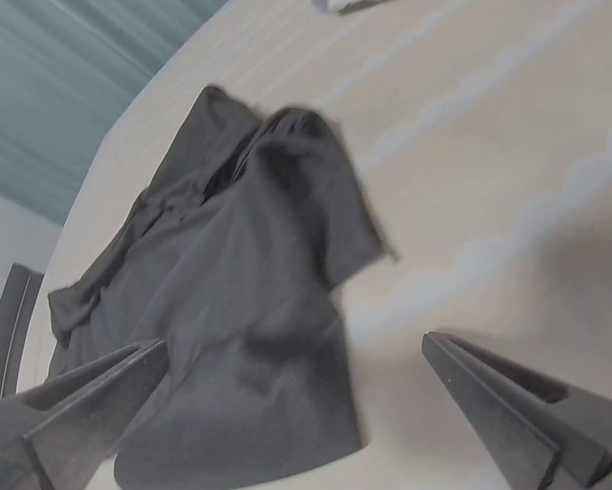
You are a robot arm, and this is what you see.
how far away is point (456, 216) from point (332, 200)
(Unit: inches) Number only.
2.5
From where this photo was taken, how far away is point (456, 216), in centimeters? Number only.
11.2
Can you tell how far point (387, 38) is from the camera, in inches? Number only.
6.9
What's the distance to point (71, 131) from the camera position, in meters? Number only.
1.303
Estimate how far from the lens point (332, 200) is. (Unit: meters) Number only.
0.147
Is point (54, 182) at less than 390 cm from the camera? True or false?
true
